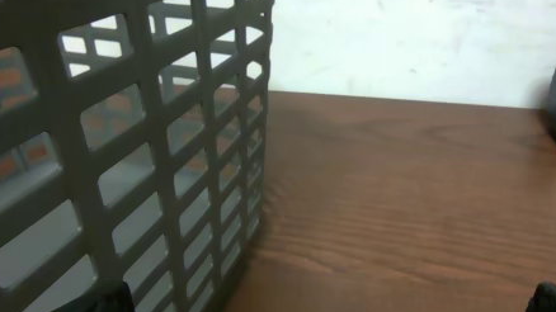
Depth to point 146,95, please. That's 6.2 inches.
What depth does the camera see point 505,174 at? Roughly 16.1 inches from the viewpoint.
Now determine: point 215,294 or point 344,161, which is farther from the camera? Point 344,161 is more distant.
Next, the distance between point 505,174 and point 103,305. Looks like 16.7 inches.
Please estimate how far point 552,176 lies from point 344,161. About 8.7 inches.
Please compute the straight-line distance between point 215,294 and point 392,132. Straight line: 12.4 inches.
